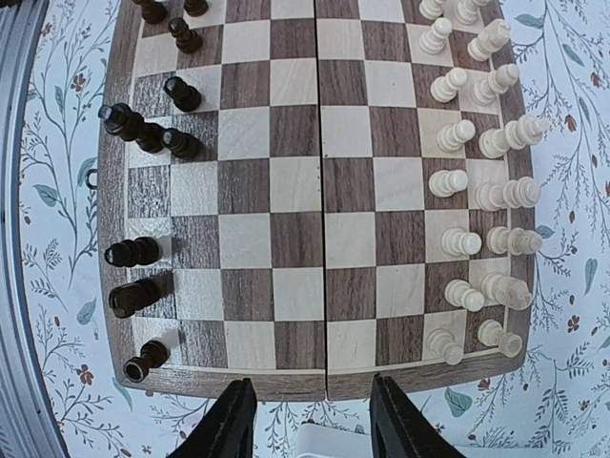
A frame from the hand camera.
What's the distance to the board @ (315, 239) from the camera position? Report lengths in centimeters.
About 17.8 cm
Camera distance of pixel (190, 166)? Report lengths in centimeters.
About 17.8 cm
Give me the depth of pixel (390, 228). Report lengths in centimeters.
About 17.8 cm
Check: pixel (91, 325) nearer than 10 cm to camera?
No
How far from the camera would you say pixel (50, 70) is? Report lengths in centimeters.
About 20.0 cm
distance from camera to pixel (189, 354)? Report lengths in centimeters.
About 17.9 cm
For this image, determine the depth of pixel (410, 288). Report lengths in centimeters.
About 17.9 cm
